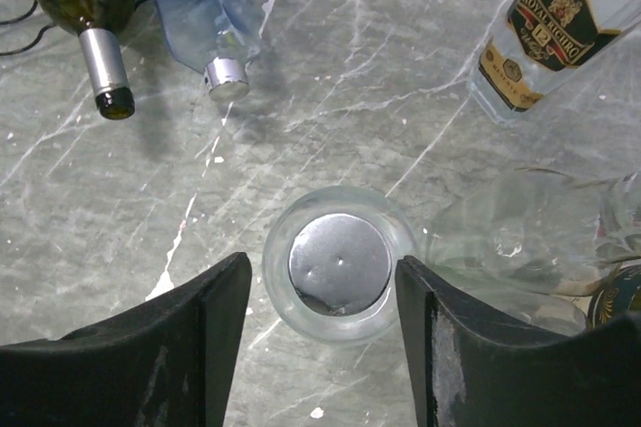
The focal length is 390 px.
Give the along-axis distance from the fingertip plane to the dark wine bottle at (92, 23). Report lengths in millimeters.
249 mm ahead.
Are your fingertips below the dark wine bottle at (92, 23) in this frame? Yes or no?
Yes.
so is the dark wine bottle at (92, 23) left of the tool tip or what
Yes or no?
Yes
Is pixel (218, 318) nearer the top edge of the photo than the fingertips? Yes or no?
No.
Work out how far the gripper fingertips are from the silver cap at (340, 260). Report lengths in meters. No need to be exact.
0.03 m from the fingertips.
